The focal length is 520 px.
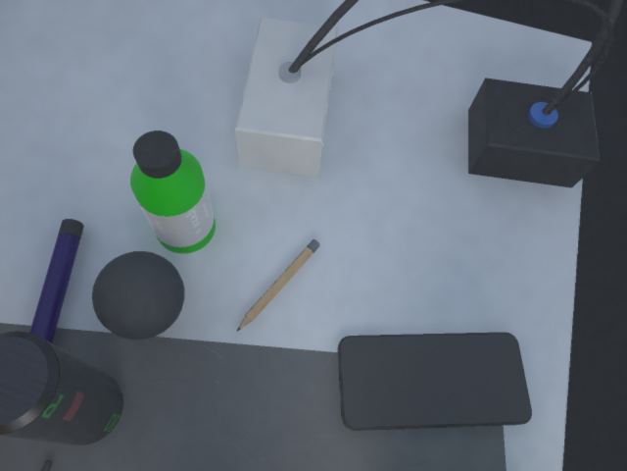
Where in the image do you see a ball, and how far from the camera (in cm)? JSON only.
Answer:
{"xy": [138, 295], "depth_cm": 36.5}

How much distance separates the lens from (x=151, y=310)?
37.0cm

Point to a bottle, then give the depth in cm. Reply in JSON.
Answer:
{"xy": [171, 192], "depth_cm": 36.6}

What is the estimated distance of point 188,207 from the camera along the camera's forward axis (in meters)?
0.383

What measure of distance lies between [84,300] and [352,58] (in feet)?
1.153

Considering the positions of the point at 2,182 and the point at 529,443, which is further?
the point at 2,182

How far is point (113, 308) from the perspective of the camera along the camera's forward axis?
36.5 centimetres

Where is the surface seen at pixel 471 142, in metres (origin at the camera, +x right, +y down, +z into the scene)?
(0.151, -0.088, 0.499)

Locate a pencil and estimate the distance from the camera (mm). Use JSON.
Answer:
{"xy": [279, 284], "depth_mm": 434}

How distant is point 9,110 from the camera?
498mm

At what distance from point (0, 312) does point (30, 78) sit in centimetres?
23.8

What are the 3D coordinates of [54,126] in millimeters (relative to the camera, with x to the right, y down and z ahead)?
(-245, -103, 494)

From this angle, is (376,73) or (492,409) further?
(376,73)

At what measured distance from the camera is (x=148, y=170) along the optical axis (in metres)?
0.346

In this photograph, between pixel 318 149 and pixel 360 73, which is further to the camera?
pixel 360 73

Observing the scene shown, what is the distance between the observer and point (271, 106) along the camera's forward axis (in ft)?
1.452

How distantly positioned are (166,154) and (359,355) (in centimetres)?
21.1

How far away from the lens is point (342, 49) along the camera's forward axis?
55.3 centimetres

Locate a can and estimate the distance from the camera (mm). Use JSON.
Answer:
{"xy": [53, 393], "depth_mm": 274}

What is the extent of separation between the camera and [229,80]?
0.527m

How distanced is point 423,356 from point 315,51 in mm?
263
